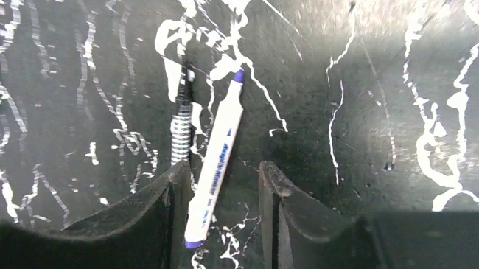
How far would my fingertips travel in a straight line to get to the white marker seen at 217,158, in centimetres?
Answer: Looks like 2.7 cm.
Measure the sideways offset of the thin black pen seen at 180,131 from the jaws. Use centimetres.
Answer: About 2.5 cm to the left.
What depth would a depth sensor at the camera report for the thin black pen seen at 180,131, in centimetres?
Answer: Looks like 18.2 cm.
